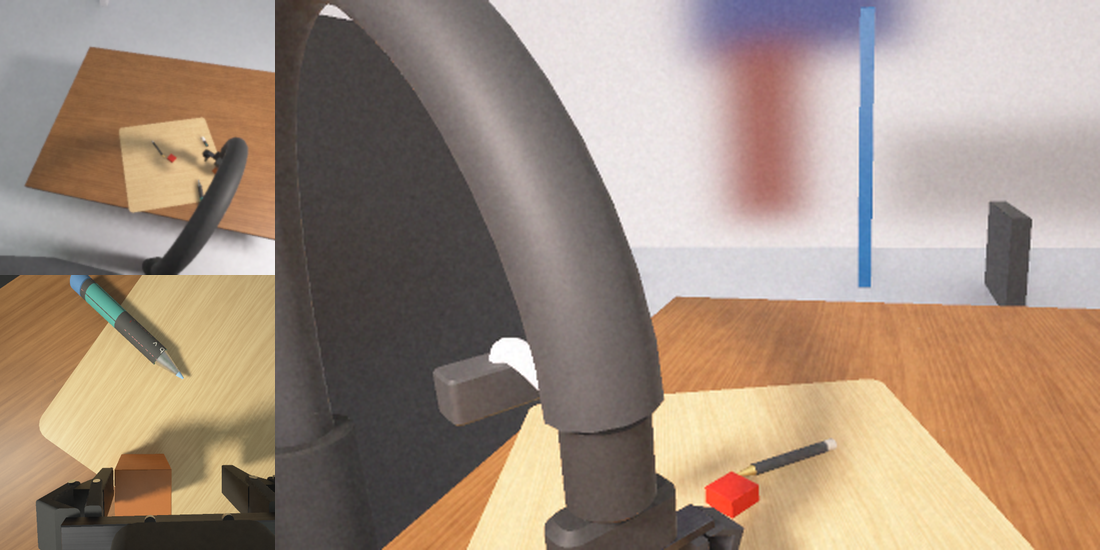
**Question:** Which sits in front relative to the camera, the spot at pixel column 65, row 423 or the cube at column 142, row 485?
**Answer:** The cube at column 142, row 485.

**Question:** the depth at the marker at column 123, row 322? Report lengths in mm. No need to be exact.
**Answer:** 141 mm.

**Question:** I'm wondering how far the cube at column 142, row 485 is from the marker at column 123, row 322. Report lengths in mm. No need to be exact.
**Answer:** 134 mm.

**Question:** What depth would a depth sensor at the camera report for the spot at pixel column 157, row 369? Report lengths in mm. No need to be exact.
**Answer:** 159 mm.

